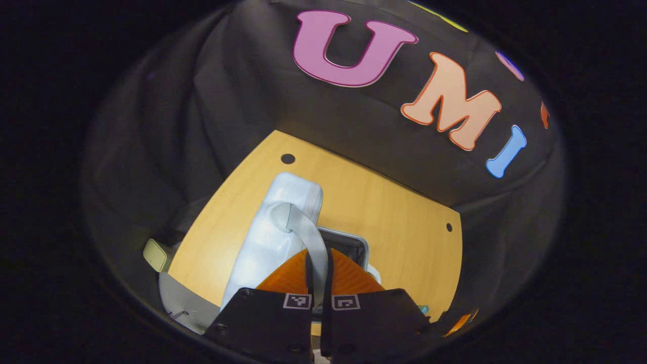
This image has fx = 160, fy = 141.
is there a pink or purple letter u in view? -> yes, near the top
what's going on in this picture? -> a fisheye view from a gripper shows a light wood table with a pale, long object and a dark tray-like thing on it, with black fabric and colorful letters behind.
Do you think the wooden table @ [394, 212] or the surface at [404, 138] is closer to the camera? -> Of the surface at [404, 138] and the wooden table @ [394, 212], the one nearer the lens is the surface at [404, 138].
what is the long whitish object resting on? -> the light wood tabletop
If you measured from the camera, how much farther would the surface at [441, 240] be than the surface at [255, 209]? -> The front-to-back separation from the surface at [255, 209] back to the surface at [441, 240] is 3.9in.
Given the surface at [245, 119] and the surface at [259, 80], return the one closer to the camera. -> In this photo, of the surface at [245, 119] and the surface at [259, 80], the one closer to the camera is the surface at [259, 80].
